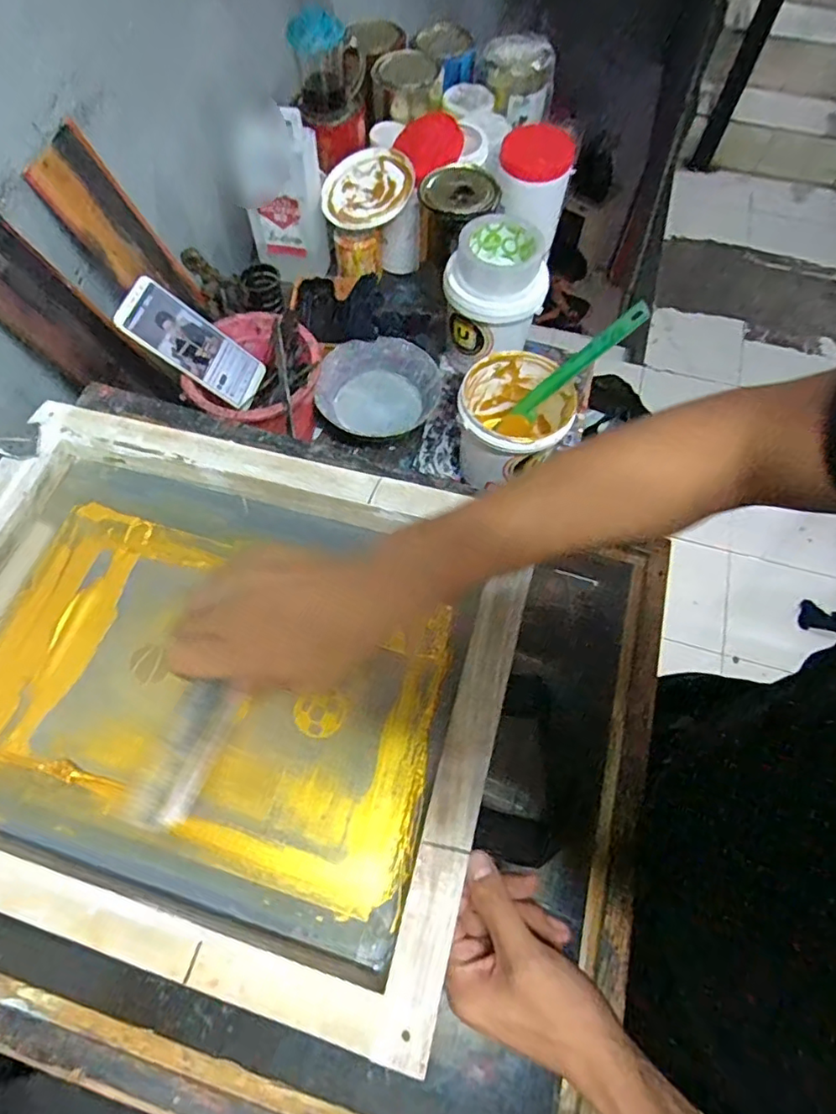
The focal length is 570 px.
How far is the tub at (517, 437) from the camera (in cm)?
67.4
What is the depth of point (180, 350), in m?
0.629
